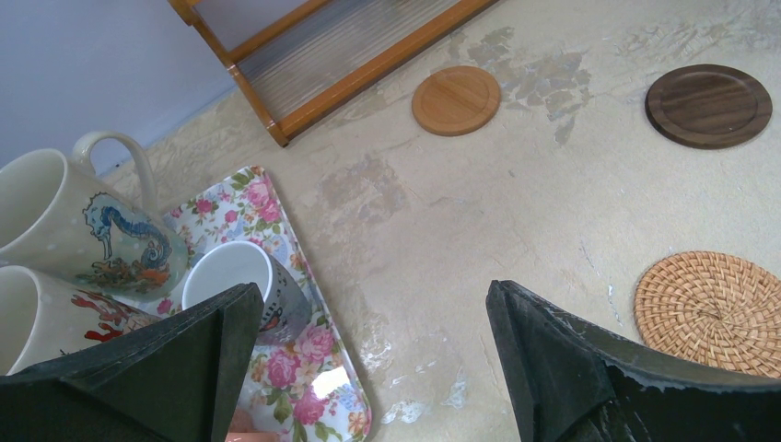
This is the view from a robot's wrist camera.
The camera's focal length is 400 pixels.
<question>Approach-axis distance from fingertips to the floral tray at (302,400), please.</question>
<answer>2.5 cm</answer>
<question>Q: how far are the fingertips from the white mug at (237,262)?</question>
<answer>17.9 cm</answer>
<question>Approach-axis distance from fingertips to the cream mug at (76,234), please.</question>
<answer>10.8 cm</answer>
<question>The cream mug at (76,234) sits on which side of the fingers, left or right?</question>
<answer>left</answer>
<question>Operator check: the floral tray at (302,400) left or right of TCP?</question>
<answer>left</answer>
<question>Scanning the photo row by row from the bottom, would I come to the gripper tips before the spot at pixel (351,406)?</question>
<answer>no</answer>
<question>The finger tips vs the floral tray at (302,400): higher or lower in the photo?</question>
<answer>higher</answer>
